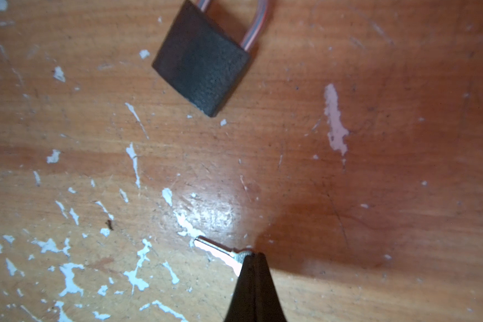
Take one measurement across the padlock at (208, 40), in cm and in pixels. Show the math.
Real size ~ 3.3 cm
Opposite edges: (173, 22), (248, 61)
Apparent size = sqrt((248 - 173)**2 + (61 - 22)**2) = 85 px
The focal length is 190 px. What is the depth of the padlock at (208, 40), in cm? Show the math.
Distance = focal length * real size / apparent size = 190 * 3.3 / 85 = 7.4 cm
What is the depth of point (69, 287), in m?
0.13
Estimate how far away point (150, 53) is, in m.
0.09
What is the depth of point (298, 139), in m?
0.08
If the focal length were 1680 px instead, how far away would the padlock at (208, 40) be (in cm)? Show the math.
Distance = focal length * real size / apparent size = 1680 * 3.3 / 85 = 65.2 cm
